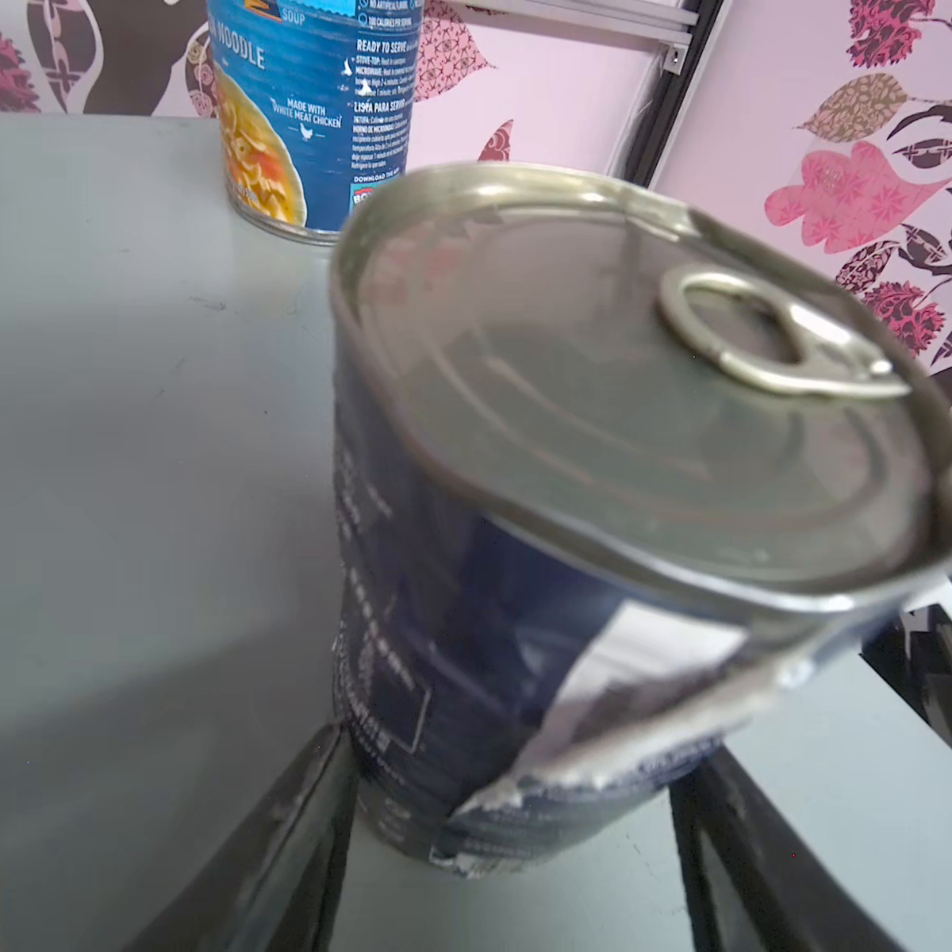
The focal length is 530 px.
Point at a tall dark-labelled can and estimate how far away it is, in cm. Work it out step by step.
Position in the image: (316, 74)
Opposite edges: (220, 121), (409, 121)
Apparent span = 409 - 220 = 189 px
Real span ≈ 7.8 cm
Depth = focal length · real span / apparent span = 530 · 7.8 / 189 = 21.9 cm
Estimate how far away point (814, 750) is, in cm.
14.8
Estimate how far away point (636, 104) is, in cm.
73.9
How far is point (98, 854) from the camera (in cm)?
9.8
